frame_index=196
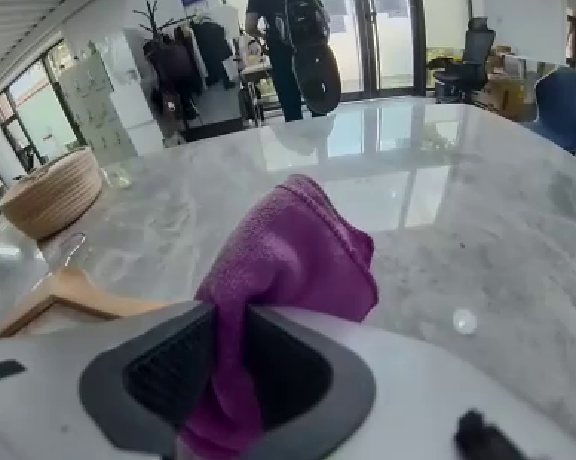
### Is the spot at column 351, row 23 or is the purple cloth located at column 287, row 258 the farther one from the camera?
It would be the spot at column 351, row 23.

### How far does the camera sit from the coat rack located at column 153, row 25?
About 133.6 centimetres from the camera.

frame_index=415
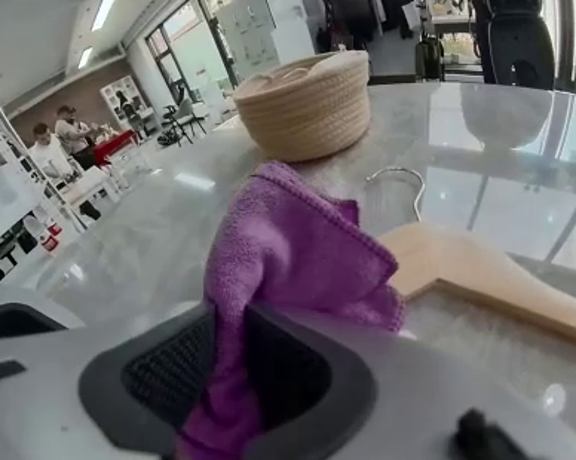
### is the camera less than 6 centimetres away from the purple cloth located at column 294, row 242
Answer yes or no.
No.

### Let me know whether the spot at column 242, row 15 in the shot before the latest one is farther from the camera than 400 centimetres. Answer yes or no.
No.

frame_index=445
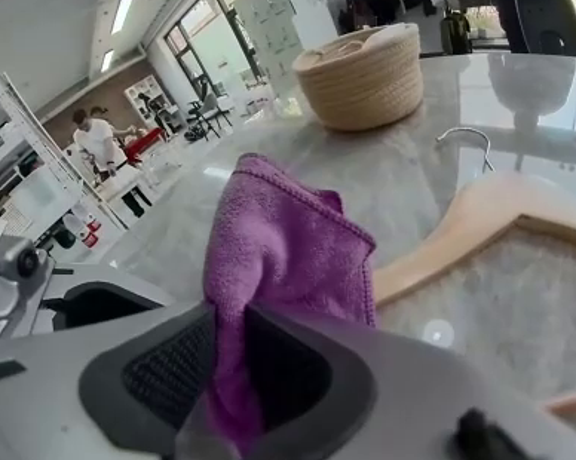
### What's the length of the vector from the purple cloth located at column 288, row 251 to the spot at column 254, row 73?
Looks like 450.5 centimetres.

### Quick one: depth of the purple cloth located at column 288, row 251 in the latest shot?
Depth: 11.1 centimetres.

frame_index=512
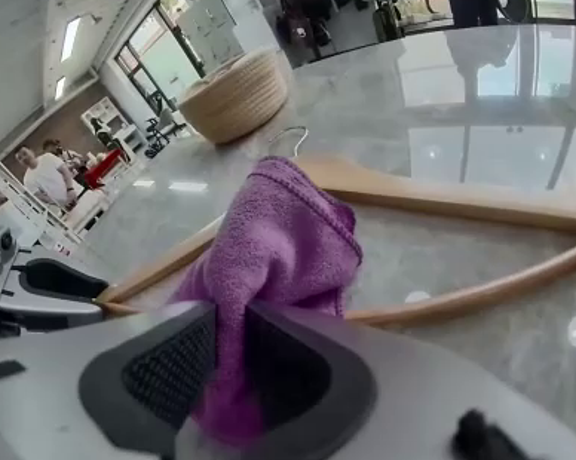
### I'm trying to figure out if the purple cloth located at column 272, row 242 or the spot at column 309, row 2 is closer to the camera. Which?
The nearer one is the purple cloth located at column 272, row 242.

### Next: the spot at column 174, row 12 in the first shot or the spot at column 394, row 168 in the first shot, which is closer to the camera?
The spot at column 394, row 168 in the first shot sits closer.

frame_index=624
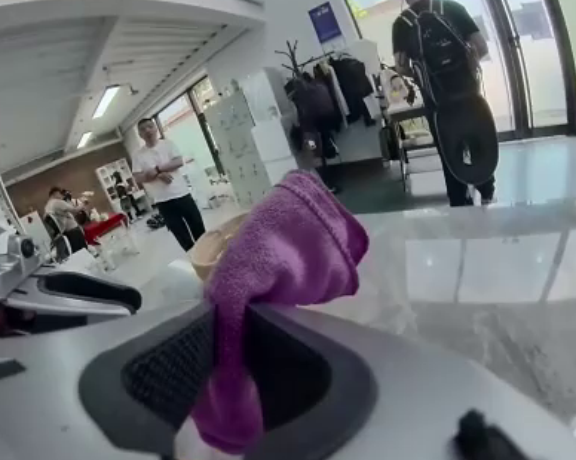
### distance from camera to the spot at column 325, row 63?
Depth: 215.7 centimetres.

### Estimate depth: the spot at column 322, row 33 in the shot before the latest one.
The spot at column 322, row 33 in the shot before the latest one sits about 169.1 centimetres away.

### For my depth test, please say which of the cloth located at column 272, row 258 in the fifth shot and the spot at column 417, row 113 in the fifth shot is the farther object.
I think the spot at column 417, row 113 in the fifth shot.

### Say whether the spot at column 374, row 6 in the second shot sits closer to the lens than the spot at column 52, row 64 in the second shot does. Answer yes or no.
Yes.

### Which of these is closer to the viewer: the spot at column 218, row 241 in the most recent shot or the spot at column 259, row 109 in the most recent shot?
The spot at column 218, row 241 in the most recent shot is closest.

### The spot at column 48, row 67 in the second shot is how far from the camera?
I'd say 199.0 centimetres.

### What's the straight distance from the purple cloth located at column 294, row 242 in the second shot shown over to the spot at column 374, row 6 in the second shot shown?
Just about 259.9 centimetres.

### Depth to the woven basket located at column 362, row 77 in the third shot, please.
20.5 centimetres, roughly.

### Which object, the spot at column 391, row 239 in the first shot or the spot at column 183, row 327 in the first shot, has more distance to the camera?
The more distant is the spot at column 391, row 239 in the first shot.

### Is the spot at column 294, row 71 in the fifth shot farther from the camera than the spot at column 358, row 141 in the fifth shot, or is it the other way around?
Farther: the spot at column 358, row 141 in the fifth shot

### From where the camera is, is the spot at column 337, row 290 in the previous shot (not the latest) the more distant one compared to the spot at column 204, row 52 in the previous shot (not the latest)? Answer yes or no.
No.

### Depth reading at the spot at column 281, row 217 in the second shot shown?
10.5 centimetres.

